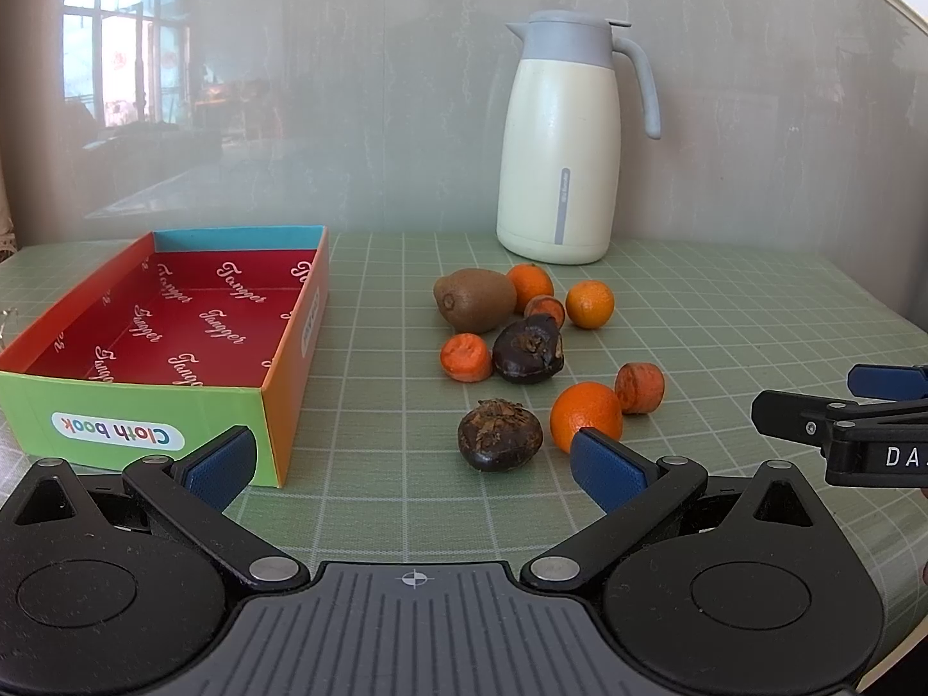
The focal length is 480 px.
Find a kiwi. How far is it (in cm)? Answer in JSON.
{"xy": [473, 299], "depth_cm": 33.3}
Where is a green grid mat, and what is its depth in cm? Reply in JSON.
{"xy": [390, 373], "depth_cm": 30.7}
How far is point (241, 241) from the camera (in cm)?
39.7
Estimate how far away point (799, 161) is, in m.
0.54
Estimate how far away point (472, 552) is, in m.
0.18
